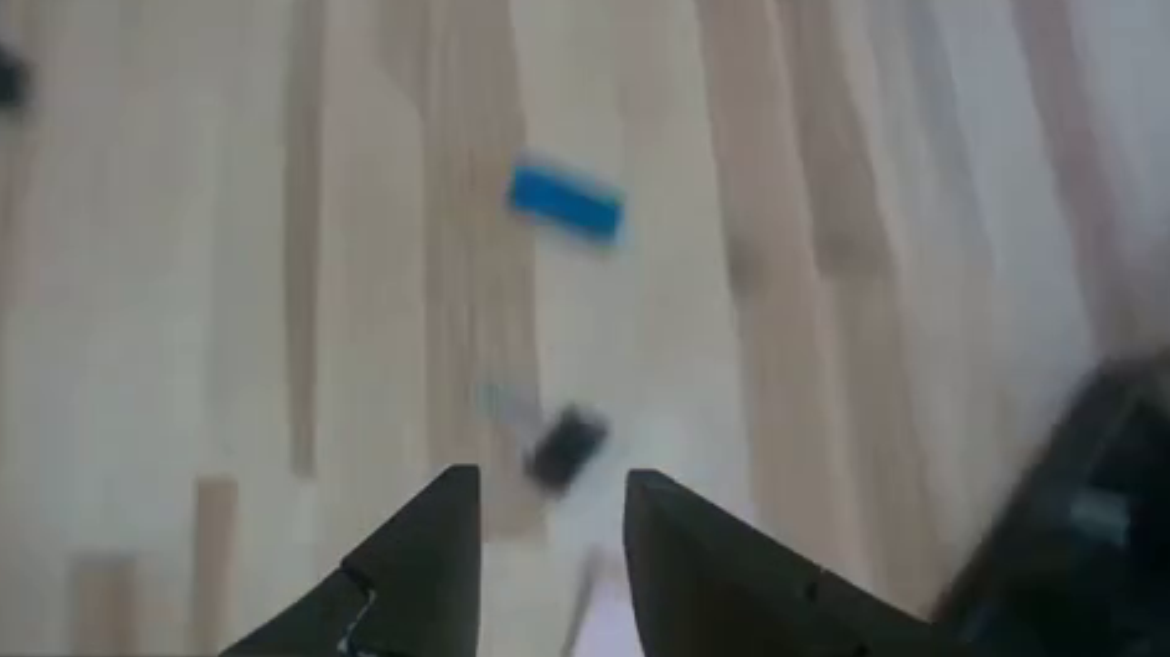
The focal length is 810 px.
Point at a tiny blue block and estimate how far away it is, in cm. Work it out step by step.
Pixel: (551, 194)
Edges: (513, 180), (621, 223)
Size in pixels = √((621 − 513)² + (223 − 180)²) = 116 px
True size ≈ 5.0 cm
Distance from the camera = focal length × true size ÷ size in pixels = 810 × 5.0 ÷ 116 = 34.9 cm
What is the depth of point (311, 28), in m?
0.363
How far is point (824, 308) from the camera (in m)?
0.356
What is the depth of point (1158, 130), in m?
0.407
